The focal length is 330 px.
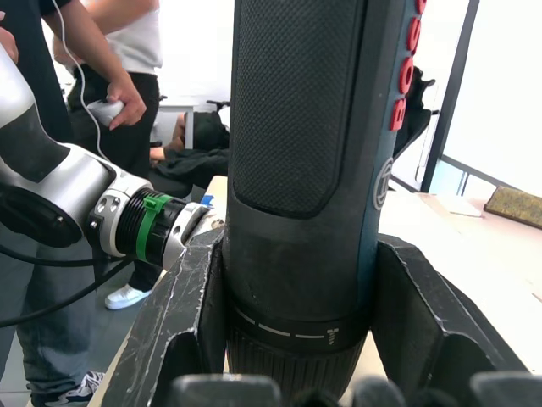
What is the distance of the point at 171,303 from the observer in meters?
0.061

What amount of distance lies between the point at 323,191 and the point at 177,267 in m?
0.035

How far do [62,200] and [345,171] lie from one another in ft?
0.809

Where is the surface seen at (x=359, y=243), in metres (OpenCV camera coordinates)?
(0.018, 0.009, 0.069)

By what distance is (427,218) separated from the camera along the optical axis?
0.557 meters

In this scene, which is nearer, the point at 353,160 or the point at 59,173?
the point at 353,160

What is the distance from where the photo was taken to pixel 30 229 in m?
0.247

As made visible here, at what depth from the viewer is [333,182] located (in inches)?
2.42

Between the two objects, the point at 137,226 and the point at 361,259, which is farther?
the point at 137,226

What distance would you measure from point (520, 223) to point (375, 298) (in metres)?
0.657

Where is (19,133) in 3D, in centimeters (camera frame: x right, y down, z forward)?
(-16.6, -4.5, 21.7)

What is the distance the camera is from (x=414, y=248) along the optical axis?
78 millimetres

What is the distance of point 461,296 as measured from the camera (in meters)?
0.064

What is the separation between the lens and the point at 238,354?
8.4cm

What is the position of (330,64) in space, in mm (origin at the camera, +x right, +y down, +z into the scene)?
(10, -23, 56)

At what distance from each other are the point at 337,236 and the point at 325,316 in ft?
0.065

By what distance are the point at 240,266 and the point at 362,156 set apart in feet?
0.113

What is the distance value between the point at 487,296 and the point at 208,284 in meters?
0.387

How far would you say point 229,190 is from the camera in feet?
0.234

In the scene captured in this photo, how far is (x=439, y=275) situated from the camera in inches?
2.71
